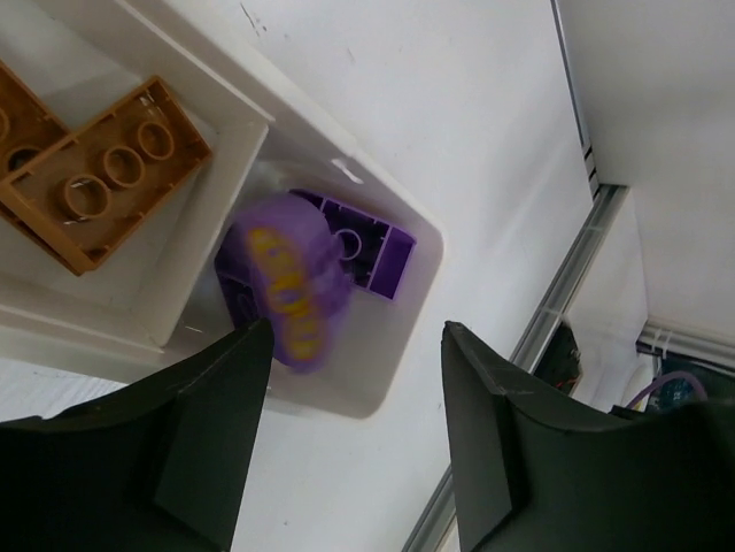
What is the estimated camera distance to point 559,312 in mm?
456

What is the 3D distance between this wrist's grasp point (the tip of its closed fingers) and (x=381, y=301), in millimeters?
70

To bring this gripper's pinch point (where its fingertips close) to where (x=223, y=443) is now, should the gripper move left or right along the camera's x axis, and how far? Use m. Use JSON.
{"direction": "left", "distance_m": 0.027}

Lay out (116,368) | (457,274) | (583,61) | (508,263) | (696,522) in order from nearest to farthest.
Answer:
(696,522) → (116,368) → (457,274) → (508,263) → (583,61)

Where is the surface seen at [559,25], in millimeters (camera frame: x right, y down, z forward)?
(152, -201, 354)

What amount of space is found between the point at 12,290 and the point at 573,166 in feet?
1.415

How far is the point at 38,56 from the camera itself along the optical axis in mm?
138

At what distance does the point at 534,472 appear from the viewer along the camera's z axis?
0.192 feet

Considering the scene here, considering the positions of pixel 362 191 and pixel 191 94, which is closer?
pixel 191 94

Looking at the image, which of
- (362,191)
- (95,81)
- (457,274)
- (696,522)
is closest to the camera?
(696,522)

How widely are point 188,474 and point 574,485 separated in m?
0.069

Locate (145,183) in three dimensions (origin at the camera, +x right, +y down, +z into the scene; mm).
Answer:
(-74, -32, 149)

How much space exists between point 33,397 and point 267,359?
8.9 cm

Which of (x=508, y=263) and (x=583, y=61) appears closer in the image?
(x=508, y=263)

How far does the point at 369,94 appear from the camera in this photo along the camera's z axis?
23.5 centimetres

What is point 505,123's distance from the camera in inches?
12.92

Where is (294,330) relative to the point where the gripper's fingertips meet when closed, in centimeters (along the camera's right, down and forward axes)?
(-2.4, 0.4, 3.4)

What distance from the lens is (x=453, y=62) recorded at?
274 mm

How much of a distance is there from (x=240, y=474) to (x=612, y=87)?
18.83 inches

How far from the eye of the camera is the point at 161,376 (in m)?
0.095

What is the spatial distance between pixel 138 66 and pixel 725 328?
0.747 metres

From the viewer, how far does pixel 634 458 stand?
1.63 inches

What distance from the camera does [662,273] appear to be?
0.597 metres

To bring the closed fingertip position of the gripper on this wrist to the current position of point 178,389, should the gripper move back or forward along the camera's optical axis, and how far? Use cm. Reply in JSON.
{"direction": "back", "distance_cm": 6.2}

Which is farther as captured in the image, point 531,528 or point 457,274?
point 457,274

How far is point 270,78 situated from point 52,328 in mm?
91

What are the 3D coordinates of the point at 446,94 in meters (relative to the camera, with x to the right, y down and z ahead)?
(0.048, -0.114, 0.276)
